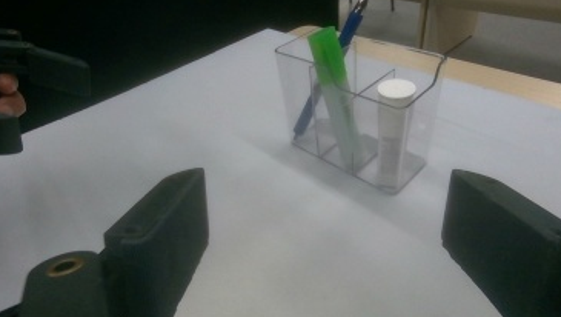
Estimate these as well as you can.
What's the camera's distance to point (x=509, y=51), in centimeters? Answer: Looking through the camera, point (x=509, y=51) is about 181.0cm away.
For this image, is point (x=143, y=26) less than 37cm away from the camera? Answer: no
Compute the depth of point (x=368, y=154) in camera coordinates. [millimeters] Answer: From the lens, point (x=368, y=154) is about 270mm away.
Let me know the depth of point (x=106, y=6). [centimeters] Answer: Point (x=106, y=6) lies at roughly 75.9cm from the camera.
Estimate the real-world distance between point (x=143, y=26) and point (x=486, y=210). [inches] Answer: The direct distance between point (x=143, y=26) and point (x=486, y=210) works out to 35.8in.
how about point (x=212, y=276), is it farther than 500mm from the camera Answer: no
